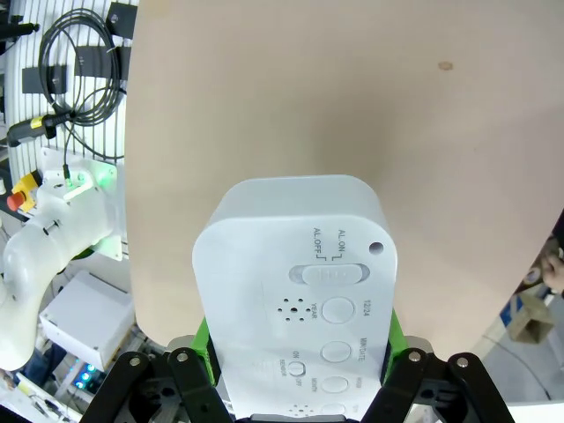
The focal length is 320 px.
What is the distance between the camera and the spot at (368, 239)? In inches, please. 3.5 inches
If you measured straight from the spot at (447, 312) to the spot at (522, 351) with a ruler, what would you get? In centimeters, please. 173.4 centimeters
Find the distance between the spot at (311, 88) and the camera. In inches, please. 12.6 inches
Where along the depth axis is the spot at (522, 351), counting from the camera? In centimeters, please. 145.3 centimeters
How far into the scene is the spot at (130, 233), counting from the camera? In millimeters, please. 460 millimeters
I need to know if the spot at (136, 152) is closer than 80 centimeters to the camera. Yes
